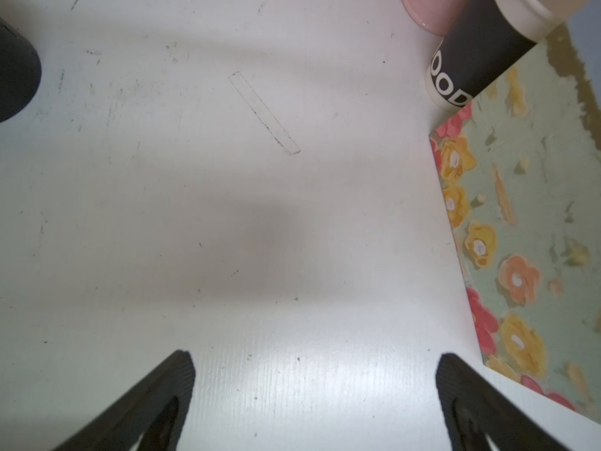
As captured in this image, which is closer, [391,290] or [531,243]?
[531,243]

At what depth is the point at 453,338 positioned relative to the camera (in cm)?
22.0

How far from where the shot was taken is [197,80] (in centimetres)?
23.2

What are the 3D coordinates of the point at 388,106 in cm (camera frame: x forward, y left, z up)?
(24.6, -8.9, 11.1)

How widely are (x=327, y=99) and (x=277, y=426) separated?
268 mm

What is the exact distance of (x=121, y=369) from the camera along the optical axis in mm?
196

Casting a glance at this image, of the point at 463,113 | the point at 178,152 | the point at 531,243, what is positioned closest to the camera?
the point at 531,243

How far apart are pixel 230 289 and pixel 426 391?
0.188 m

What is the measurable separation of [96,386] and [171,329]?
60 mm

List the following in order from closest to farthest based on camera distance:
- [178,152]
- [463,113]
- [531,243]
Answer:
[531,243] → [463,113] → [178,152]

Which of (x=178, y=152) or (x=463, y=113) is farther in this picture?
(x=178, y=152)

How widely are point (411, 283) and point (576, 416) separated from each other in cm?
19.7

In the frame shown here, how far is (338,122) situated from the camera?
239mm

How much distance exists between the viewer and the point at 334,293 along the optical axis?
0.711ft

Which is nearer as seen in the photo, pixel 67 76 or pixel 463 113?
pixel 463 113

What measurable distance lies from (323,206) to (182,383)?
164mm

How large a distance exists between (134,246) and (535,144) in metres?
0.286

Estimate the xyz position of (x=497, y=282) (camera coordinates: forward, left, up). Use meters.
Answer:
(0.186, -0.153, -0.041)

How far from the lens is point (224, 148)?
225mm

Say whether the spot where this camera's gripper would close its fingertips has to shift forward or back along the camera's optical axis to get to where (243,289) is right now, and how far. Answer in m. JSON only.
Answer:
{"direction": "forward", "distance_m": 0.117}

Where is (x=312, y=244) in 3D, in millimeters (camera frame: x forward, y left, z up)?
(221, -11, -15)

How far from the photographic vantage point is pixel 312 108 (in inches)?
9.37

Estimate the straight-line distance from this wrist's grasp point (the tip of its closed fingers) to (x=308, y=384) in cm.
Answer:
13.2

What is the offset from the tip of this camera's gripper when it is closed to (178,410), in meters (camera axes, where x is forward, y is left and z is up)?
(-0.006, 0.046, -0.008)

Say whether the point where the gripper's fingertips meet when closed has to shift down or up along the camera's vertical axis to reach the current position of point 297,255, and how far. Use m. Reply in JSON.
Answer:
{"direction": "up", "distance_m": 0.027}

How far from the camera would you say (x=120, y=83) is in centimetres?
22.5

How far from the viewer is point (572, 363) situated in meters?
0.139
